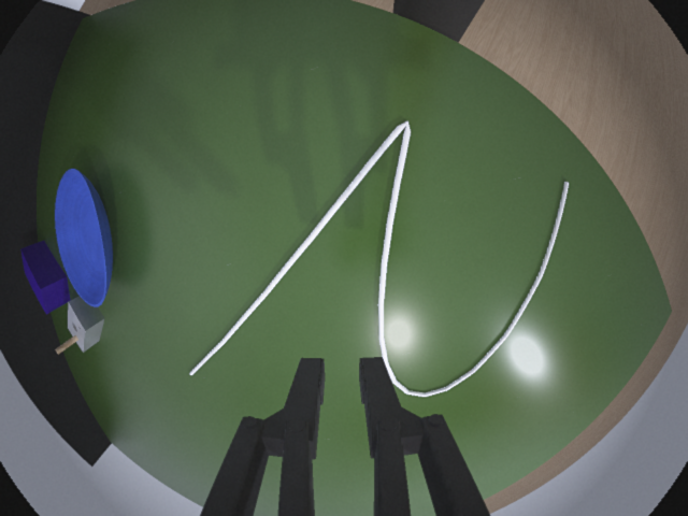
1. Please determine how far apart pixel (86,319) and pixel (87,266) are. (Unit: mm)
roughly 80 mm
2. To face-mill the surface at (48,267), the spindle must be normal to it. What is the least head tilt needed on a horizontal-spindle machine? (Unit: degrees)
roughly 0 degrees
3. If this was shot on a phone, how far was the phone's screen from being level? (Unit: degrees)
roughly 18 degrees
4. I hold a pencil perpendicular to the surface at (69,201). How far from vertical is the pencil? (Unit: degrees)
roughly 43 degrees
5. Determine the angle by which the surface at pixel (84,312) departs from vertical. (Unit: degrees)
roughly 0 degrees
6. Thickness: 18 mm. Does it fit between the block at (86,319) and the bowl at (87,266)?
yes
